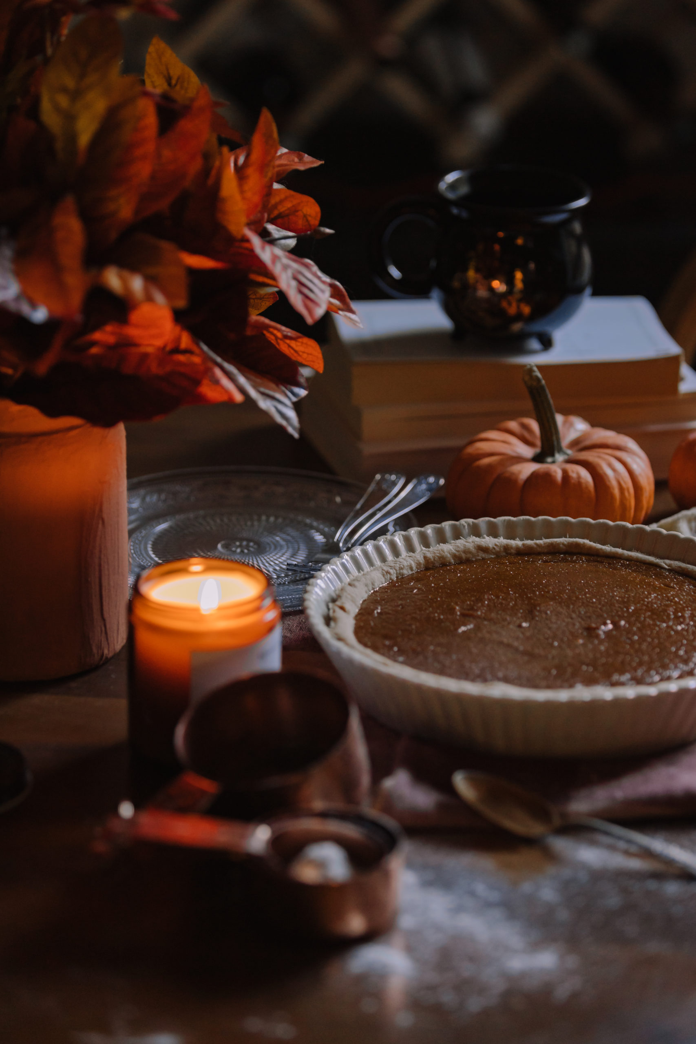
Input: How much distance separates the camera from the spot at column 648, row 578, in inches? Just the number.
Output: 31.9
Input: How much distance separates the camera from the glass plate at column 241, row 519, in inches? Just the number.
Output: 37.3
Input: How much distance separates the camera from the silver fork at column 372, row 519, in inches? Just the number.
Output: 36.3
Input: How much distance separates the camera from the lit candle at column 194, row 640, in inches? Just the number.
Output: 27.4
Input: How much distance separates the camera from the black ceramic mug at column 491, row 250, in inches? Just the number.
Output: 40.0
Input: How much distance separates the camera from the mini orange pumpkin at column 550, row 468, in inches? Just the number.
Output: 37.5
